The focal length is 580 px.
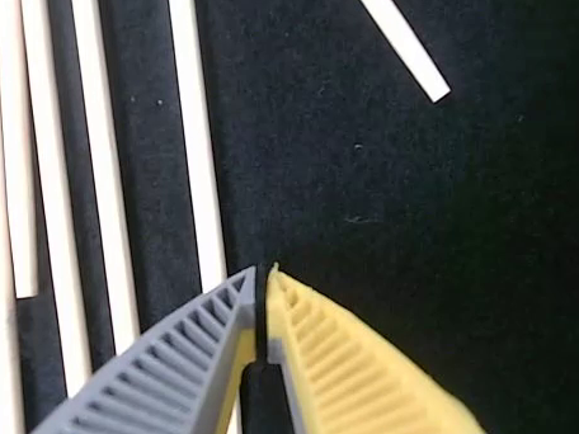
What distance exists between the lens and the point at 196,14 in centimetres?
14.4

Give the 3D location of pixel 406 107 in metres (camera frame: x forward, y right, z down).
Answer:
(0.139, 0.029, -0.027)

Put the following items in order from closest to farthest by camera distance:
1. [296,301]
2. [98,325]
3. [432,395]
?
[432,395] → [296,301] → [98,325]

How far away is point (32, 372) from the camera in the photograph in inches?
5.83

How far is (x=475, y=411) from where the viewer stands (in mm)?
139

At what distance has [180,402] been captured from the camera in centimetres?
8.8

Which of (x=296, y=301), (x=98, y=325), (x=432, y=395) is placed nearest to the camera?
(x=432, y=395)

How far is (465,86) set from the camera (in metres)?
0.138

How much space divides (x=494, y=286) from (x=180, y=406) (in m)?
0.083

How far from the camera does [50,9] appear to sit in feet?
0.483

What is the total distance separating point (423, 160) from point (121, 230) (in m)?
0.077

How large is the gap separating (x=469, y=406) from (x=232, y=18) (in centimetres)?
11.0

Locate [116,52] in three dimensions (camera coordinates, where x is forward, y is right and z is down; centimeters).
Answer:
(14.5, -4.4, -4.2)

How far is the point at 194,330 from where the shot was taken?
107 millimetres

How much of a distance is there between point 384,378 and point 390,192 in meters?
0.056

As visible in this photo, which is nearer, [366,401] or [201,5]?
[366,401]

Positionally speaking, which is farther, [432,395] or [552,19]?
[552,19]

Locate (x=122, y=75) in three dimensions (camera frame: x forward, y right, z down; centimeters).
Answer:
(14.5, -4.2, -3.6)

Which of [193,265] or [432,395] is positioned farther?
[193,265]

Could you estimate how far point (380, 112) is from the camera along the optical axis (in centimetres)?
14.0

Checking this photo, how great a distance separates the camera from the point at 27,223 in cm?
14.7

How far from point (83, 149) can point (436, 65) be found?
0.090 meters

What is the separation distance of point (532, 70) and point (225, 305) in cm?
9.1
